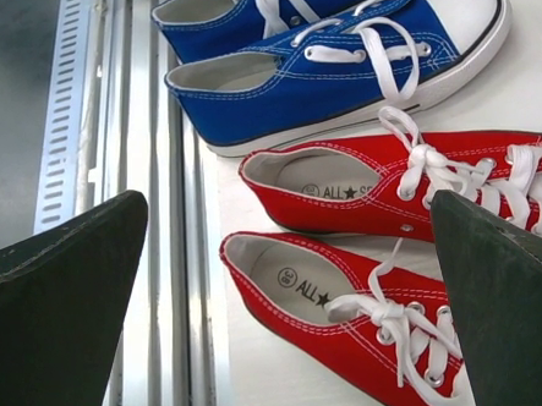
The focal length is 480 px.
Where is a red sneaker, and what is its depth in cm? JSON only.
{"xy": [376, 322], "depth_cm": 24.8}
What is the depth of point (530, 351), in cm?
8.9
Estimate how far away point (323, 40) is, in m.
0.325
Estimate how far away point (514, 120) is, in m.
0.342
